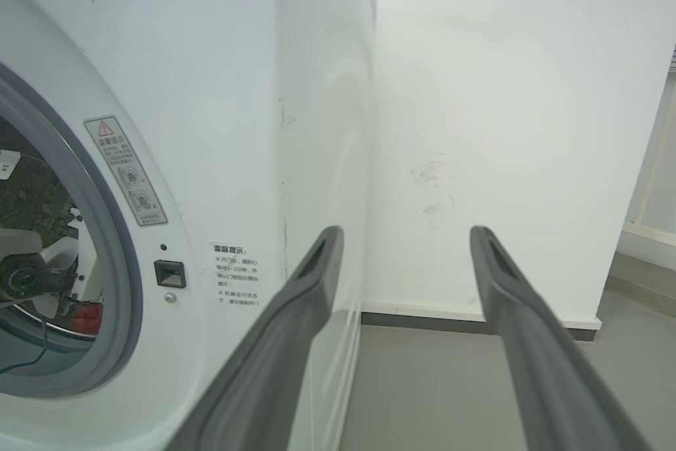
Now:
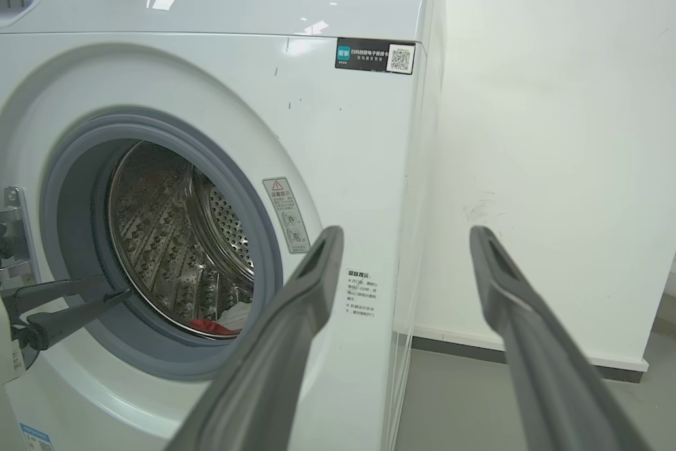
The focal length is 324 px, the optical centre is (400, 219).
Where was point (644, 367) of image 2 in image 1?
[598, 325]
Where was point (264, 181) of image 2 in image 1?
[86, 123]
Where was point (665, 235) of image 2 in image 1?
[618, 192]
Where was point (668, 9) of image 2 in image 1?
out of view
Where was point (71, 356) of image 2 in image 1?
out of view
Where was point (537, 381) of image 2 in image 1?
on the gripper
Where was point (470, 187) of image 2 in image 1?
[417, 148]
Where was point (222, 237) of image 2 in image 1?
hidden
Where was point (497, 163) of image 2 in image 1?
[445, 120]
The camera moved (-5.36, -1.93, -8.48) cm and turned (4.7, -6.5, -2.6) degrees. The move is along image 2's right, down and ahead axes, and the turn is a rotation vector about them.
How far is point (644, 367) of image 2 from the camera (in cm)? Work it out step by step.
Same point in image 1: (598, 325)
Lens distortion: too large to triangulate
Depth by eye ≈ 92.7 cm
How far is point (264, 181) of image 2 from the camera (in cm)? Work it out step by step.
Same point in image 1: (86, 123)
Lens distortion: too large to triangulate
Depth by eye ≈ 33.5 cm
